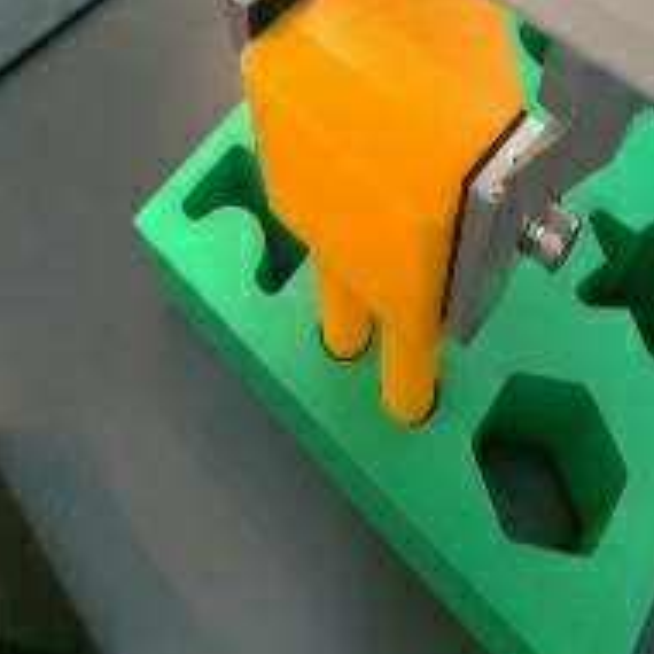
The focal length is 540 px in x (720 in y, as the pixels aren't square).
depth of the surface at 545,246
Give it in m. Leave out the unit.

0.110

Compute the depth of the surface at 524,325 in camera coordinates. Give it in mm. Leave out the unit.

207

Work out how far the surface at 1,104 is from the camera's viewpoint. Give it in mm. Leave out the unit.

360

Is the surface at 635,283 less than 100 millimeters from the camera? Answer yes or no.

No.

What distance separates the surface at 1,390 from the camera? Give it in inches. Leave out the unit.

10.8

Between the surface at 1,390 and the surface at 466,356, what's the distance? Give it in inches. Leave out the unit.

9.0

